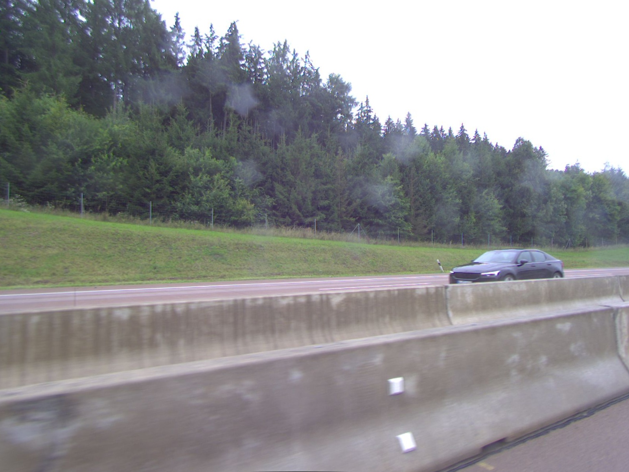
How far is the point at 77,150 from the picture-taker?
3150 centimetres

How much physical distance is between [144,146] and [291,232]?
15123 millimetres

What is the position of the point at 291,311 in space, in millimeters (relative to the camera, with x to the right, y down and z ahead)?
(-279, 883, 4708)

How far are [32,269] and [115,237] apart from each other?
18.4 feet

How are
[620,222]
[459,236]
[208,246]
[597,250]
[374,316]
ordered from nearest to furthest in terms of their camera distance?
1. [374,316]
2. [208,246]
3. [459,236]
4. [597,250]
5. [620,222]

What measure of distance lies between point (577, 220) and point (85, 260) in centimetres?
7587

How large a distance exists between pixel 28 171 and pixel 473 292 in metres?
34.6

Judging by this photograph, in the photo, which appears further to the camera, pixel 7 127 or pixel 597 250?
pixel 597 250

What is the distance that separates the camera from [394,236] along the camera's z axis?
45.3m

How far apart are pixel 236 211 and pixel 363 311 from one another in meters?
31.8

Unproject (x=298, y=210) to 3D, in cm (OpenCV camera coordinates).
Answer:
(-169, -248, 3923)

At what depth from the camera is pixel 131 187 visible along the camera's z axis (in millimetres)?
33154

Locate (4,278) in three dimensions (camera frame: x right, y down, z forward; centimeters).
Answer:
(-1510, 200, 1832)

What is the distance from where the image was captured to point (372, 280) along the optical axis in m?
18.1

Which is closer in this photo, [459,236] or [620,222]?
[459,236]

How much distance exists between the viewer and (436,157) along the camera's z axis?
52.8 metres

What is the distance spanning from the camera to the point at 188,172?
35.2 m

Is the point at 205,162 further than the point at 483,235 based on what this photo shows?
No

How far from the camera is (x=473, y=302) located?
6.64 m

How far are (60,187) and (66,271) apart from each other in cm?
1534

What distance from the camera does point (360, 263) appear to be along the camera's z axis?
103ft

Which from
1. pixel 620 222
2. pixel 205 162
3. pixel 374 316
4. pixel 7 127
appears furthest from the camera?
pixel 620 222

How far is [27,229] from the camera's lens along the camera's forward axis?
22.9 metres
